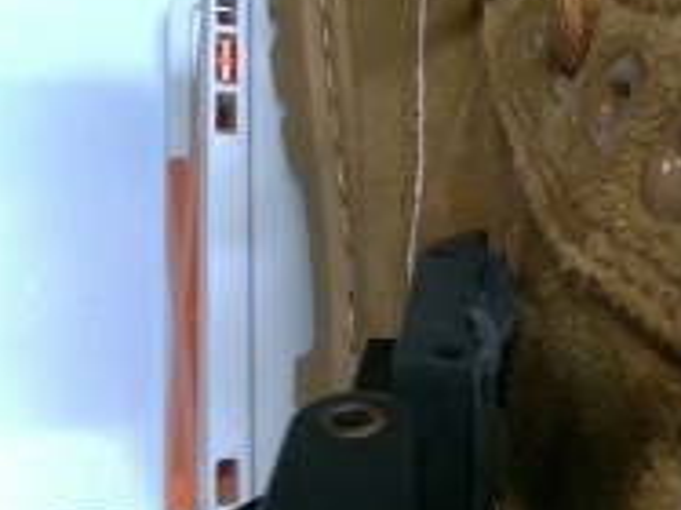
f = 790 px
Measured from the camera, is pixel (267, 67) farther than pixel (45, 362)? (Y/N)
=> N.
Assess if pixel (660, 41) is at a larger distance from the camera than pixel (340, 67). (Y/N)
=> N.
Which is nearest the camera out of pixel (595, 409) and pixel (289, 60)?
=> Pixel (595, 409).
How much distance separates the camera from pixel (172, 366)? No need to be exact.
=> ~0.34 meters.
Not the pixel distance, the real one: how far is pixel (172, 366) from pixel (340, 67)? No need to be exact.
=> ~0.21 meters.
